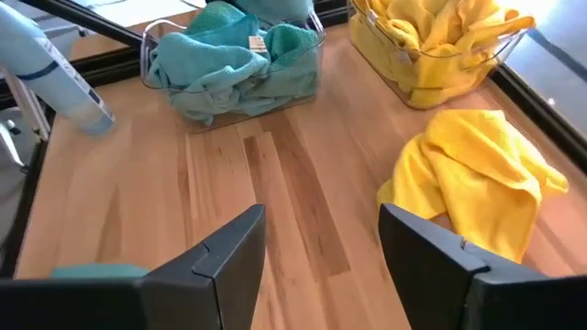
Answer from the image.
Q1. Is the yellow towel at column 477, row 174 less than 20 centimeters away from the gripper tips or not? True or false?
A1. false

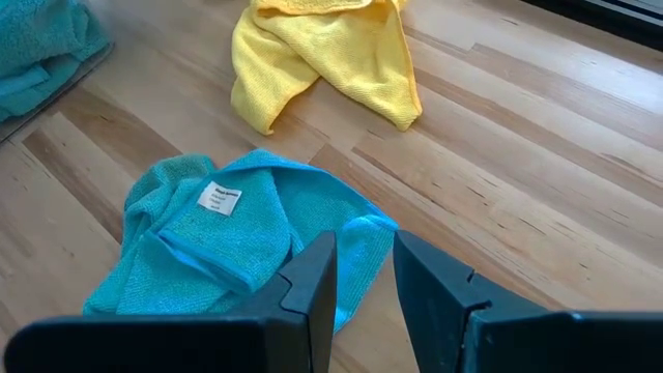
Q2. Is the white tag less than 10 centimeters away from the gripper tips or not? True or false?
A2. false

